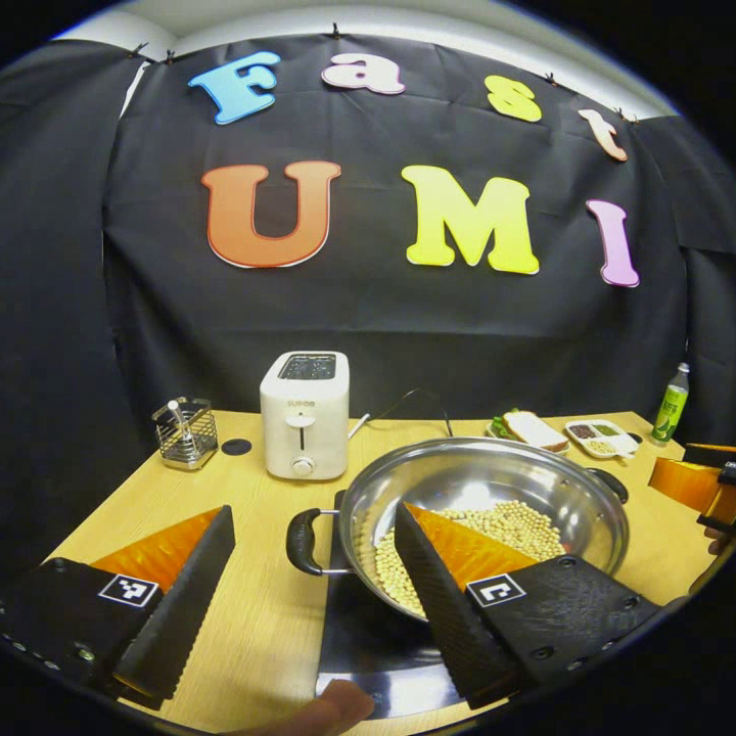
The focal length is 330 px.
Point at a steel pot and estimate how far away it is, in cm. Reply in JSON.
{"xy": [468, 473], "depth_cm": 33.5}
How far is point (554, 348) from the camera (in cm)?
65.7
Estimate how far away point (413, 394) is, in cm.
71.2
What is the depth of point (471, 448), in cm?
34.2
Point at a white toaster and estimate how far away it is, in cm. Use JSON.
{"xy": [305, 384], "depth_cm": 41.7}
